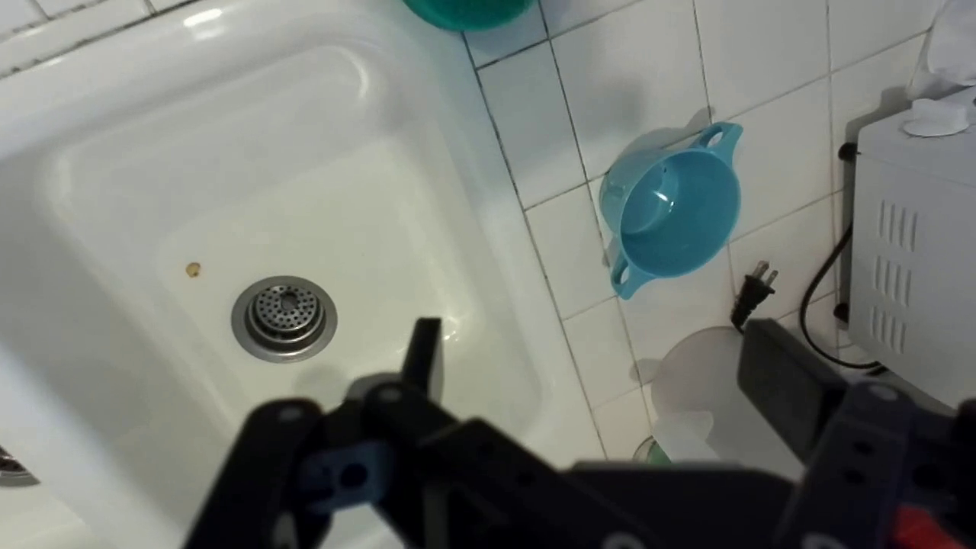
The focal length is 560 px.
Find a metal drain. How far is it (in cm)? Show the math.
Position in the image: (283, 315)
Endpoints: (232, 319), (337, 319)
Span in pixels = 337 − 232 = 105 px
Physical span ≈ 11.2 cm
Distance = focal length × physical span ÷ span in pixels = 560 × 11.2 ÷ 105 = 59.7 cm
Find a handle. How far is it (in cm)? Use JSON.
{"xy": [723, 128], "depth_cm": 39.1}
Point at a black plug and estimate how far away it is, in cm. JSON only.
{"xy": [757, 288], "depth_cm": 51.8}
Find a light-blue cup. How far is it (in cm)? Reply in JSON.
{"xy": [669, 191], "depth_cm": 45.6}
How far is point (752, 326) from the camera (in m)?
0.155
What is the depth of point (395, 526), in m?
0.111
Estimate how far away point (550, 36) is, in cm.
38.8
